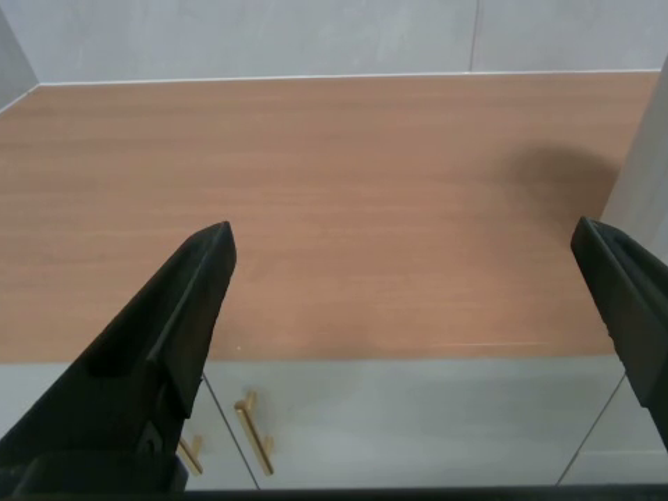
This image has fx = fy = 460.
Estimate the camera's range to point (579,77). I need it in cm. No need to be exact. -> It's about 78cm away.
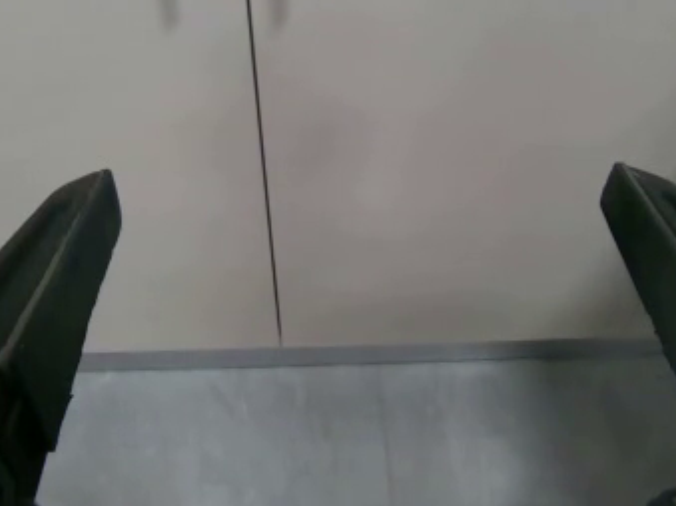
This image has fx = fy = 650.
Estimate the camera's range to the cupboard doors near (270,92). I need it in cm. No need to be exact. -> It's about 54cm away.
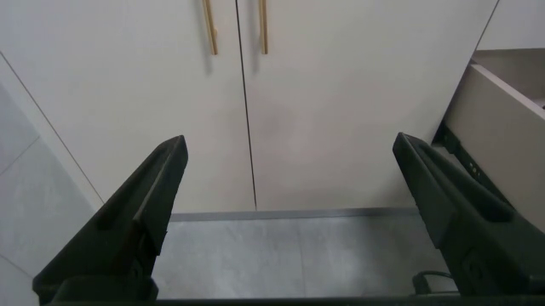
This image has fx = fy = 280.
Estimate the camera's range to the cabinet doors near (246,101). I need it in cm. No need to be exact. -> It's about 55cm away.
